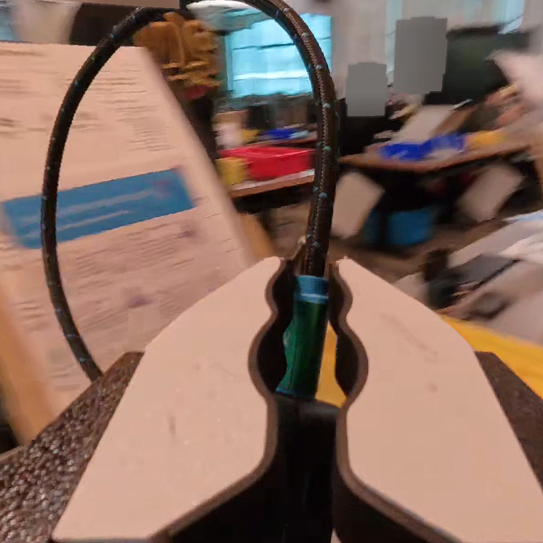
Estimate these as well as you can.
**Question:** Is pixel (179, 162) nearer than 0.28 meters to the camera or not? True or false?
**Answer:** False

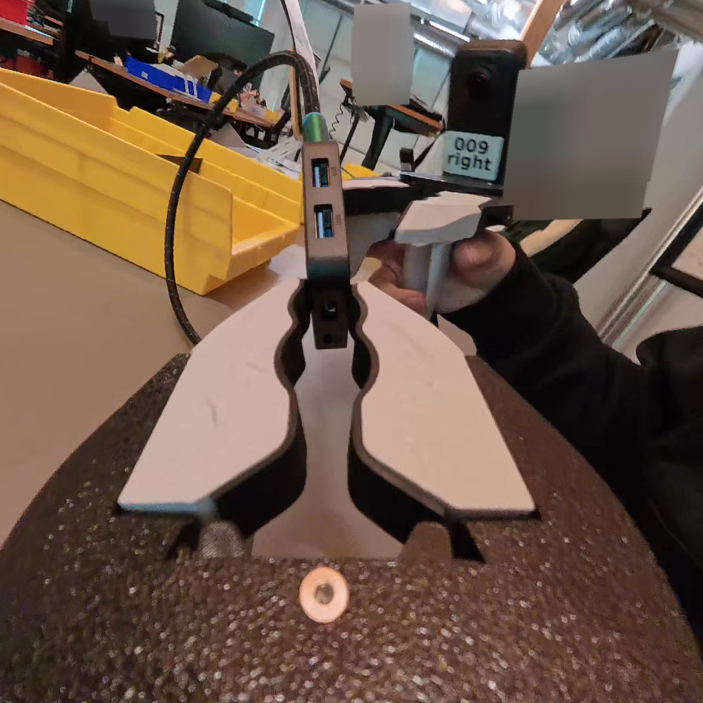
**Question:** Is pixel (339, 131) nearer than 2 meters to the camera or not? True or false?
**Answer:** False

